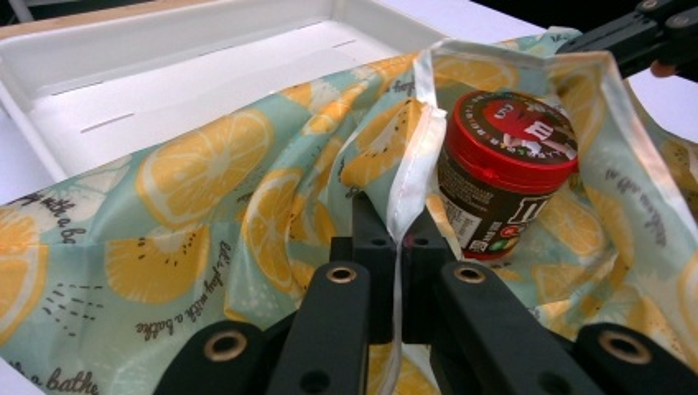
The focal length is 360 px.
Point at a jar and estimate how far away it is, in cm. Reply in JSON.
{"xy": [504, 176], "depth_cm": 16.2}
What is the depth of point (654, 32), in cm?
15.7
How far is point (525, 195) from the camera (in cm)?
16.7
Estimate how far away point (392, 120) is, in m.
0.109
